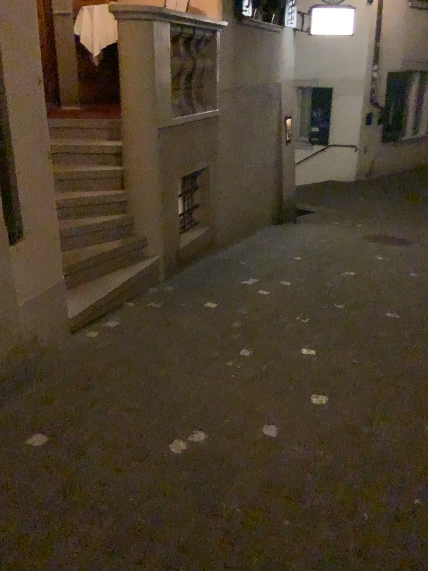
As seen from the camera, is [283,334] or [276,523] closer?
[276,523]

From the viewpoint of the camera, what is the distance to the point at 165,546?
1.92m

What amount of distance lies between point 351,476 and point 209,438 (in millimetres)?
660

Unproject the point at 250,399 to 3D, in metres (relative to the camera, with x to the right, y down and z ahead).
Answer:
(0.20, 0.62, 3.00)

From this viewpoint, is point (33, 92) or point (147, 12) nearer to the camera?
point (33, 92)

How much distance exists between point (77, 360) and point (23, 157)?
4.03ft

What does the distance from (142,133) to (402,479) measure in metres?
3.34

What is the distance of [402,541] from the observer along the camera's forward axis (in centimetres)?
204

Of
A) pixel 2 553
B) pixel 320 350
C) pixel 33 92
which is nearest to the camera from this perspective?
pixel 2 553

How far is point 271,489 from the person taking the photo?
226 centimetres

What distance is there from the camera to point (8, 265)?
2991 mm

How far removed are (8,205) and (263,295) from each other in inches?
96.6

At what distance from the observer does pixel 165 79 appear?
4495 millimetres

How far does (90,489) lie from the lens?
218cm

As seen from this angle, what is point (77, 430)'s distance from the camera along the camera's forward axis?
258 cm

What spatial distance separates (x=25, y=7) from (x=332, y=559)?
2917mm

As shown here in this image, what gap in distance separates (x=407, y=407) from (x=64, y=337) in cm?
216

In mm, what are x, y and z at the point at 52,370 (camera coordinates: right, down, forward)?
(-925, 486, 3152)

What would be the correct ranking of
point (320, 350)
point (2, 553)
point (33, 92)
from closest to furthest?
point (2, 553), point (33, 92), point (320, 350)

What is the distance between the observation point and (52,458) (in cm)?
235

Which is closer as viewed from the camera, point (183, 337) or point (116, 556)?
point (116, 556)

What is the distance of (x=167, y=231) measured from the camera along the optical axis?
491cm

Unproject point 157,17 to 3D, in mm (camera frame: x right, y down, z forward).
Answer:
(-443, -2099, 4186)
